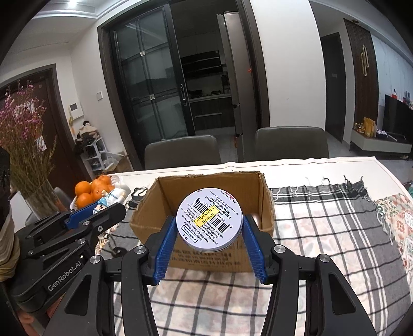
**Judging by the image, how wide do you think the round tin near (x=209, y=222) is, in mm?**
47 mm

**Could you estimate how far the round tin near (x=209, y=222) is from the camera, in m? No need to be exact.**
0.11 m

